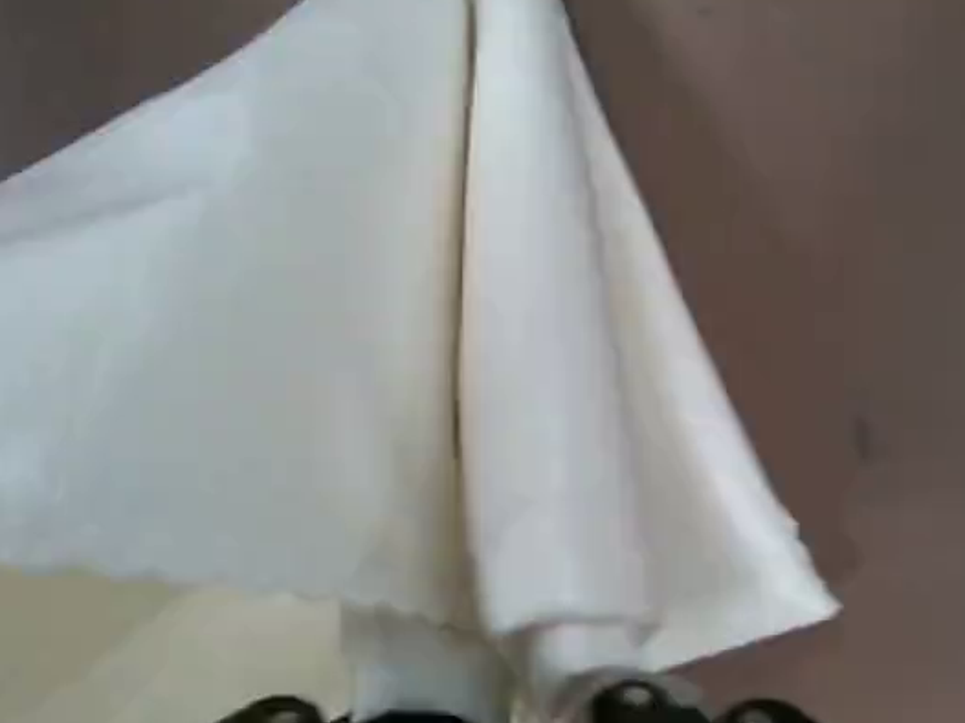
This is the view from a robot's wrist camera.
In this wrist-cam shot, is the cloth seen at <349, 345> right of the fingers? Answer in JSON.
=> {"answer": false}
